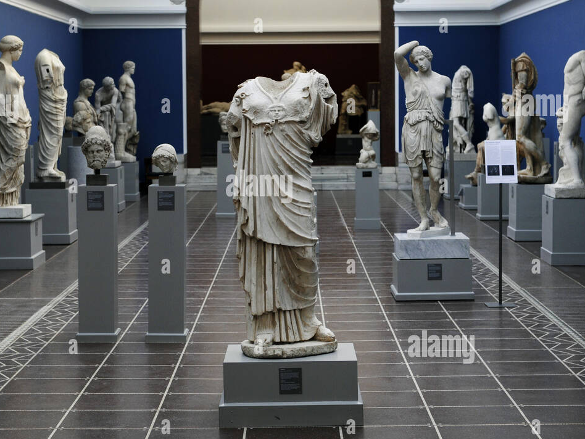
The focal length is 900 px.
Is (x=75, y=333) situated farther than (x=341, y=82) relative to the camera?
No

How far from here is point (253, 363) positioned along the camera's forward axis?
240 inches

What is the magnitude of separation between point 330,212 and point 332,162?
9.46 meters

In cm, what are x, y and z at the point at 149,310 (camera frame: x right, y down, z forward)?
(-135, 86, 844)

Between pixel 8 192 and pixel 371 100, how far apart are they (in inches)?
696

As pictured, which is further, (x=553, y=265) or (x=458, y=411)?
(x=553, y=265)

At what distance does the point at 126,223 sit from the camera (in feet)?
54.7

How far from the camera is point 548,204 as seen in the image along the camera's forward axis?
1245 centimetres

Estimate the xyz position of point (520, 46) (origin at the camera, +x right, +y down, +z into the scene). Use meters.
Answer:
(5.36, -4.06, 21.35)

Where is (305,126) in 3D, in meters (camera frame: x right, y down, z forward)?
(0.09, -0.62, 5.98)

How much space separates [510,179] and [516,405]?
358 cm

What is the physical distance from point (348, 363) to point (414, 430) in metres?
0.62

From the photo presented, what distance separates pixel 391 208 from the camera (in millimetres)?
18776

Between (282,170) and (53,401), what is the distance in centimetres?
253

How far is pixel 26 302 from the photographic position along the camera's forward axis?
1013 centimetres

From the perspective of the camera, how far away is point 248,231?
6.02 m

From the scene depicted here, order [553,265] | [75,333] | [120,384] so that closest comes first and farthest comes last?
[120,384], [75,333], [553,265]

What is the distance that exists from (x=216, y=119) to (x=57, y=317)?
21255 mm

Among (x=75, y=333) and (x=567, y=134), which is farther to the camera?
(x=567, y=134)

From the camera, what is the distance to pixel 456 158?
2028cm

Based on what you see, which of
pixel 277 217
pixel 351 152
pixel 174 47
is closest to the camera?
pixel 277 217

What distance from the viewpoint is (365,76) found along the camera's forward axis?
1288 inches

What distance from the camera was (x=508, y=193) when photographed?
16198 mm
